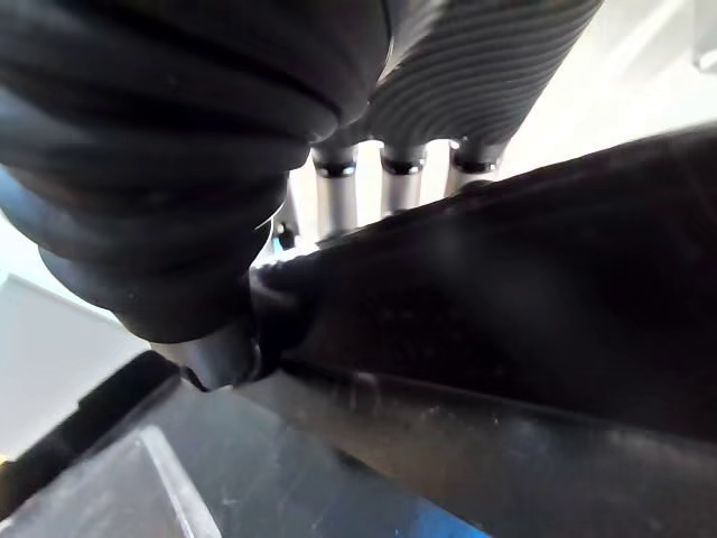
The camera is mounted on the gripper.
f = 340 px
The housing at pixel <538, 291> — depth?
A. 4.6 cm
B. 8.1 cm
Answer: A
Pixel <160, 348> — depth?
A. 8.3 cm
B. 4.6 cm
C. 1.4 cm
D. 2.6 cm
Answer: A
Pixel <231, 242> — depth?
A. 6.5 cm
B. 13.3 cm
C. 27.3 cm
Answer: A
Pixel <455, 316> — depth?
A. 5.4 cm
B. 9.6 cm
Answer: A
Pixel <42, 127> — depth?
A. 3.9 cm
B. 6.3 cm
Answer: A
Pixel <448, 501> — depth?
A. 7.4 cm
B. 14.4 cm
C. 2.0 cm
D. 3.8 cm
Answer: A
